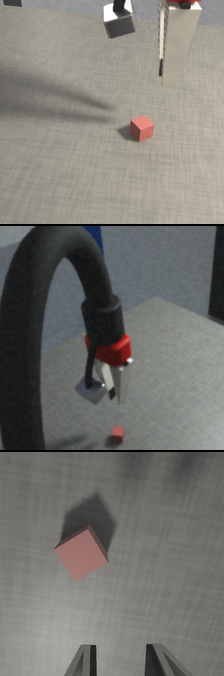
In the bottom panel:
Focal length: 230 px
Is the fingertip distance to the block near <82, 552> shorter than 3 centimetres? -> nope
